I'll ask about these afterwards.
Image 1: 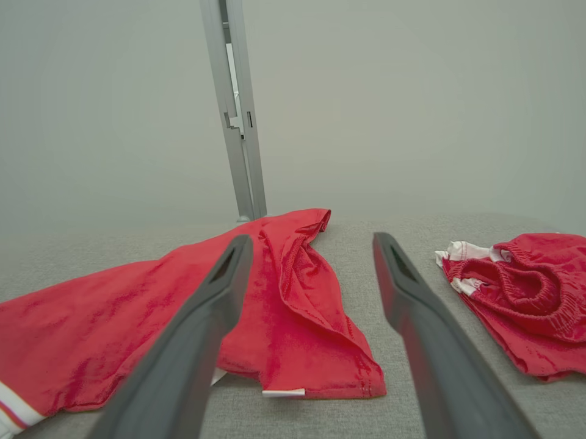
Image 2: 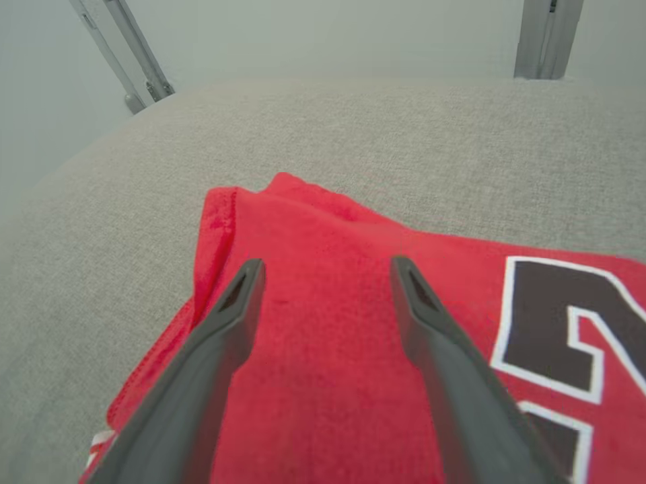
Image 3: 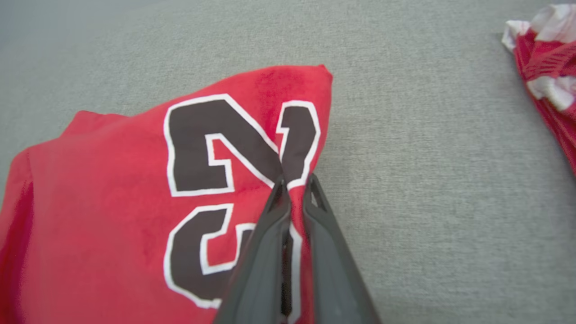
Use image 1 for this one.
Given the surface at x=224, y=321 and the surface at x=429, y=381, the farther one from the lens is the surface at x=224, y=321.
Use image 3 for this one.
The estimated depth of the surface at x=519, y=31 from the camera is 14.6 cm.
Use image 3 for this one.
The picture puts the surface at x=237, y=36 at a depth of 20.8 cm.
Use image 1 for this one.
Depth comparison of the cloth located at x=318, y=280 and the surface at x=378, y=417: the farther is the cloth located at x=318, y=280.
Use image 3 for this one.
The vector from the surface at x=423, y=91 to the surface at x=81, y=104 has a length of 30.1 cm.
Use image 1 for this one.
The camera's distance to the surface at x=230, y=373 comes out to 22.1 cm.
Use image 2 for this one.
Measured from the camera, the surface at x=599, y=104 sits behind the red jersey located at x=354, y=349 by 12.9 cm.
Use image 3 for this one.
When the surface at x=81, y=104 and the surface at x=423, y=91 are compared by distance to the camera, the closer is the surface at x=423, y=91.
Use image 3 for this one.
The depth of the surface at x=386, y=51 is 17.0 cm.
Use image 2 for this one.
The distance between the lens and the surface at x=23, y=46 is 76.0 cm.
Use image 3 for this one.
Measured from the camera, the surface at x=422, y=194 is 12.7 cm away.
